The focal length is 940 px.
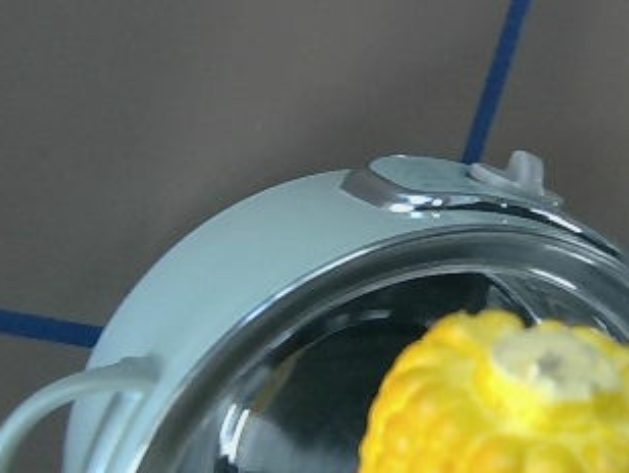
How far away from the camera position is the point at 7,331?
16.06 inches

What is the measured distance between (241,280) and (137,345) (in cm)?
5.4

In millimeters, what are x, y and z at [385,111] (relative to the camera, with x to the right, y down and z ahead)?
(33, -57, 431)

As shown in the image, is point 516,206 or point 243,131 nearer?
point 516,206

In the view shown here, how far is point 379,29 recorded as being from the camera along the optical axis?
42.3cm

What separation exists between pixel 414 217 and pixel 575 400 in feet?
0.658

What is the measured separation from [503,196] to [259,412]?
13.9 centimetres

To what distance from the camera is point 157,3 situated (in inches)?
15.67

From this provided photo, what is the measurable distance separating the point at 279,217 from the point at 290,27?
0.331 feet

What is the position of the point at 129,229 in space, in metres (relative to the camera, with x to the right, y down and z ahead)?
(-0.078, -0.003, 0.413)

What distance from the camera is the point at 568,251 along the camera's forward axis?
32.4 centimetres

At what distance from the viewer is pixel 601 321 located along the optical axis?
35.7 centimetres

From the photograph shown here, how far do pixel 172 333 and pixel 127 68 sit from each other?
126 mm

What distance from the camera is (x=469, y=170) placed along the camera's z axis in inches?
14.81

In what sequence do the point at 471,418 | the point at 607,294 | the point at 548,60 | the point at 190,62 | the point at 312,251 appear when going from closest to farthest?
1. the point at 471,418
2. the point at 312,251
3. the point at 607,294
4. the point at 190,62
5. the point at 548,60

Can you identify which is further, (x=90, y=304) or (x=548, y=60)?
(x=548, y=60)

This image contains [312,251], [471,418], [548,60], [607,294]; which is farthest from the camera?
[548,60]

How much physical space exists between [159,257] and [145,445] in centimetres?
13.4

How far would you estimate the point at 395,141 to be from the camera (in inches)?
17.11

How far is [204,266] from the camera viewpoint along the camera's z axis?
0.359 meters

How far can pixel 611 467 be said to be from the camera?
0.376ft

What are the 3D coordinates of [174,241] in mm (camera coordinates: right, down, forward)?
(-60, 2, 419)

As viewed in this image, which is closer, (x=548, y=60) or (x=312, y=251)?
(x=312, y=251)
